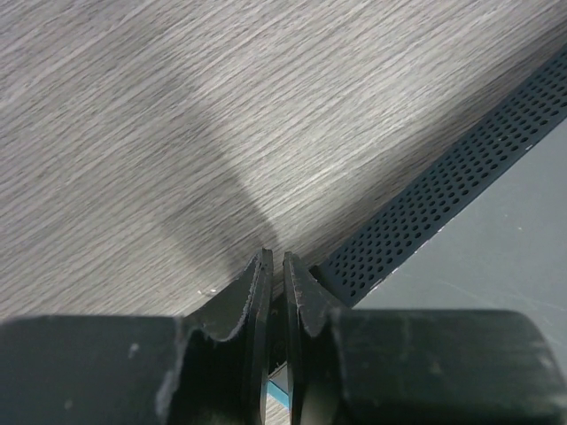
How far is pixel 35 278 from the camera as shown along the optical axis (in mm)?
150

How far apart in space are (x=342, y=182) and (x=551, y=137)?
0.273 feet

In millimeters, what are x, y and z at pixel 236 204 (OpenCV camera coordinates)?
(-22, -5, 156)

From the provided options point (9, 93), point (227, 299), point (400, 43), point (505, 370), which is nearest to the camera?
point (505, 370)

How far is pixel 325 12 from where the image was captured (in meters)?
0.140

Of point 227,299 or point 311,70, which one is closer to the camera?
point 227,299

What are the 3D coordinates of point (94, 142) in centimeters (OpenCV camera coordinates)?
(-7.6, -2.9, 13.9)

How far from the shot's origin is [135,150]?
0.466 ft

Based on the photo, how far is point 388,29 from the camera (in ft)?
0.479

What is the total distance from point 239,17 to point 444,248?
123mm

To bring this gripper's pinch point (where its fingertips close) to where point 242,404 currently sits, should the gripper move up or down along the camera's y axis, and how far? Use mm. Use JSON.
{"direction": "down", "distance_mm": 17}

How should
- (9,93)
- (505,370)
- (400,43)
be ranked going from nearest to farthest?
(505,370) → (9,93) → (400,43)

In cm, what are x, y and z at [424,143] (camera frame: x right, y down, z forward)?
(6.6, -3.3, 16.4)

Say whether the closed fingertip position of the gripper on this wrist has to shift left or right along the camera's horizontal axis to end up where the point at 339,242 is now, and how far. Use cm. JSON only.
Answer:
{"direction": "right", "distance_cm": 3.0}

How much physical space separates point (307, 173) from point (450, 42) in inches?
3.36

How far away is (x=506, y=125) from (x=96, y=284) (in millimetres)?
193

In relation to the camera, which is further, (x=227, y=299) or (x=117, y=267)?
(x=117, y=267)

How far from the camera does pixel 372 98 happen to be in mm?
153

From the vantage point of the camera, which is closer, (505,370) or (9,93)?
(505,370)

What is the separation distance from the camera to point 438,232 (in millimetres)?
136

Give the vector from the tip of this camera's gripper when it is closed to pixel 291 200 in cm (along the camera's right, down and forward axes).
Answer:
(0.6, -2.5, 1.1)

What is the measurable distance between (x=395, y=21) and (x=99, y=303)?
0.180 meters

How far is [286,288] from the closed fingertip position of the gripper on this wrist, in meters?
0.047

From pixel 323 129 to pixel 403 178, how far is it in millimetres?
47

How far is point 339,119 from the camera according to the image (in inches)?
6.04

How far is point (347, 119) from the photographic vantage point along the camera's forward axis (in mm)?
154

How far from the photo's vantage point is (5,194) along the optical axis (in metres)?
0.138
